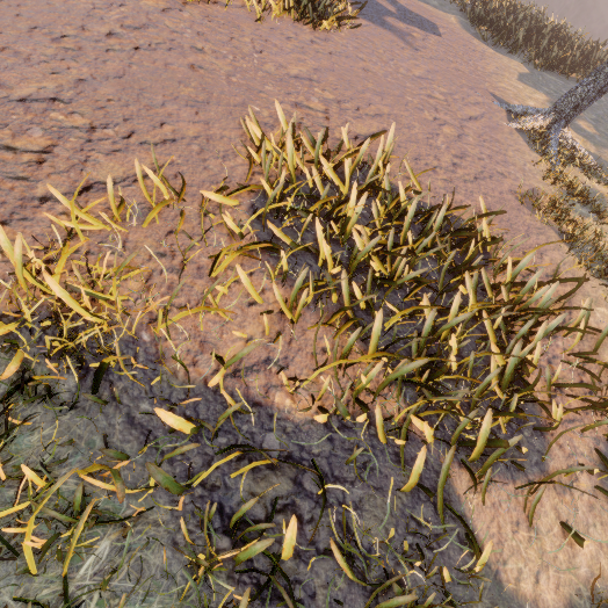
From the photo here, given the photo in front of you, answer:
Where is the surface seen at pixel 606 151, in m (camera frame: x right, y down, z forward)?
(10.17, -5.11, 12.39)

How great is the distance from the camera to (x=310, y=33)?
1003cm

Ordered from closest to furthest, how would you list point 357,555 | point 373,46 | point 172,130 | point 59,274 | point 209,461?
point 357,555, point 209,461, point 59,274, point 172,130, point 373,46

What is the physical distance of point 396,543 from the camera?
130 inches

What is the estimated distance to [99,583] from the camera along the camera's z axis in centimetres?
251

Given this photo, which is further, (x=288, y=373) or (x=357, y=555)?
(x=288, y=373)

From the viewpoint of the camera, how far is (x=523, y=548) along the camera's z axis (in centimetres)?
366

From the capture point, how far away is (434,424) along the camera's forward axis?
13.7ft

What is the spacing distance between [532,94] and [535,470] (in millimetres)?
14888

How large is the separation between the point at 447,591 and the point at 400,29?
16.3 meters

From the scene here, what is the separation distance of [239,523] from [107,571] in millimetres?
944

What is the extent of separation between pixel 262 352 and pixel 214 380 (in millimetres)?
983

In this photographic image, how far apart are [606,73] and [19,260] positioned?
46.7ft

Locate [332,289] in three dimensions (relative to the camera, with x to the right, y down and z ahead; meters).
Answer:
(0.34, -0.16, 4.33)

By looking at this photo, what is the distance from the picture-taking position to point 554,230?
7.98m

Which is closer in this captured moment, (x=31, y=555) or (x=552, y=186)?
(x=31, y=555)

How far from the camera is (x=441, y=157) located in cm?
829

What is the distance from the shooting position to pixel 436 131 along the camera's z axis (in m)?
9.06

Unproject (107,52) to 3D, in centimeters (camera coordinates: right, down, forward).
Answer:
(-334, -426, 647)

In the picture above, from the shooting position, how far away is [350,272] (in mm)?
4983

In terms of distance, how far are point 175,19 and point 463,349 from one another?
840cm

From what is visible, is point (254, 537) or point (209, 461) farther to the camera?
point (209, 461)

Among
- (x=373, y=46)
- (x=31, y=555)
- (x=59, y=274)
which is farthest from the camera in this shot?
(x=373, y=46)
